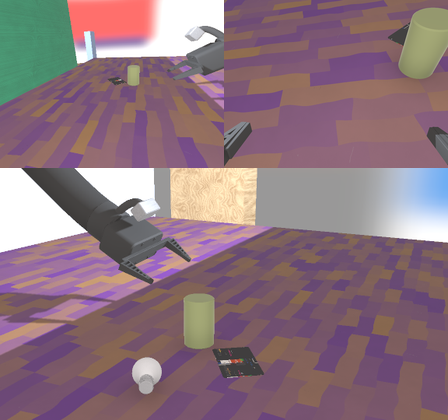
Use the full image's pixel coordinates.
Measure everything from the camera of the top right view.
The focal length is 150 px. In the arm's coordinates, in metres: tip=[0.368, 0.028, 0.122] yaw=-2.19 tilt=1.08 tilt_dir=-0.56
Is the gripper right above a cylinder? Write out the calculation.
Cylinder: at (424, 42)
Spot straight below the gripper: (346, 157)
Gap right in the picture ≈ 0.086 m
Gap up in the picture ≈ 0.095 m
Picture right, in the arm's axes = (cos(yaw), sin(yaw)) = (cos(-2.19), sin(-2.19)) = (-0.580, -0.814)
Picture up, in the arm's axes = (-sin(yaw), cos(yaw)) = (0.814, -0.580)
Move = gap right × picture right + gap up × picture up = 0.086 × (-0.580, -0.814) + 0.095 × (0.814, -0.580) = (0.027, -0.125) m
Goal = tip + move = (0.368, 0.028) + (0.027, -0.125) = (0.395, -0.097) m
Distance to move = √(0.027² + (-0.125)²) = 0.128 m
Lined up (within 0.02 m)? 0.128 ≥ 0.02, so no
